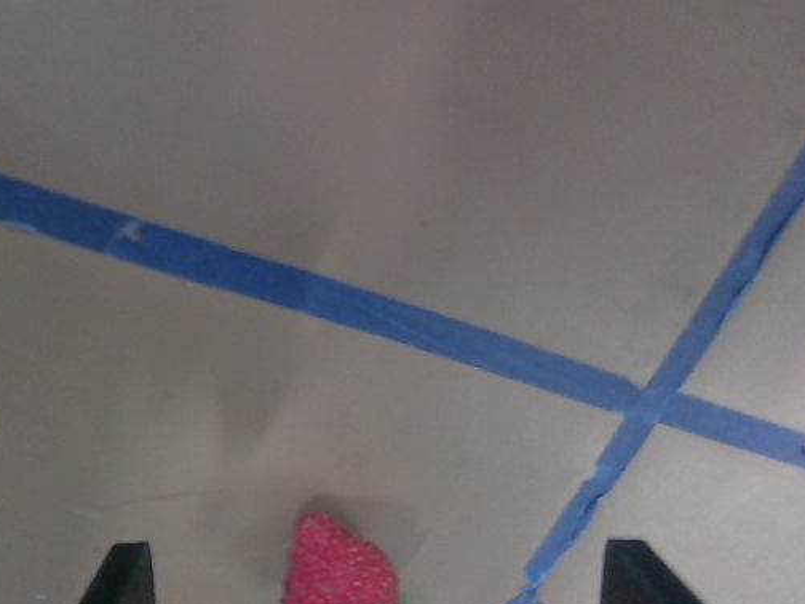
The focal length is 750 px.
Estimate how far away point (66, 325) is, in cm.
16.2
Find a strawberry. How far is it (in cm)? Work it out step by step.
Pixel: (342, 579)
Edge pixels: (287, 578), (396, 597)
Size in the image = sqrt((396 - 287)^2 + (597 - 578)^2) = 111 px
Actual size: about 2.7 cm
Distance from the camera = focal length * actual size / size in the image = 750 * 2.7 / 111 = 18.2 cm
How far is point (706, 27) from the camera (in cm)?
15.2
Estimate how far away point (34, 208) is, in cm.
14.9
